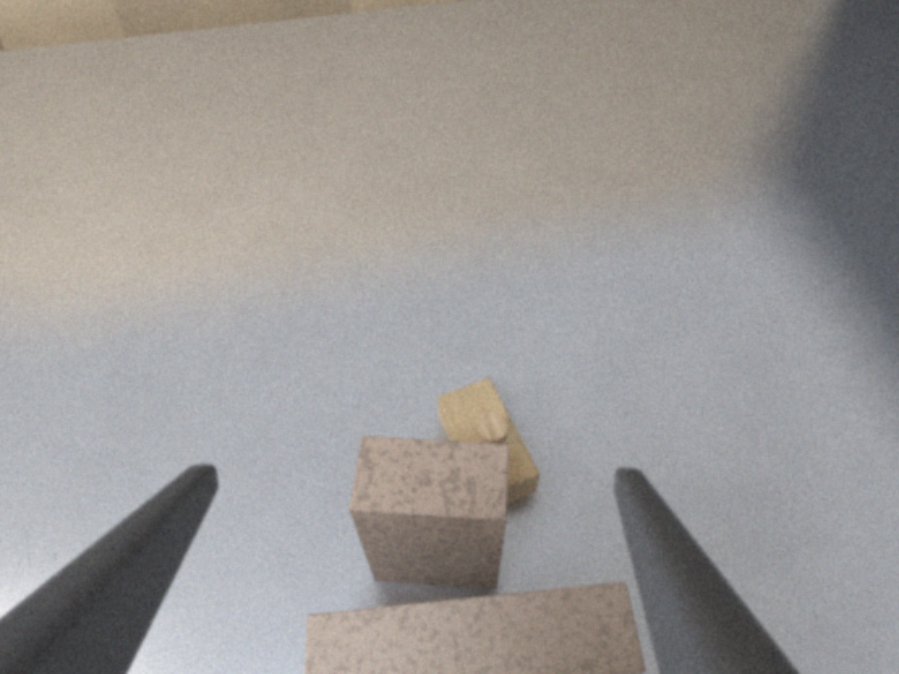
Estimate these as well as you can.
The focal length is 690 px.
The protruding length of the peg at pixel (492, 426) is 0.4 in.
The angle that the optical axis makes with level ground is 56°.
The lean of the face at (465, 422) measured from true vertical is 90°.
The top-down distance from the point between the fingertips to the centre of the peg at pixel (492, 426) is 5.0 in.
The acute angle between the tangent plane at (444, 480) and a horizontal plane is 0°.
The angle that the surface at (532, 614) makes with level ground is 0°.
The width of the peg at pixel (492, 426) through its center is 0.6 in.
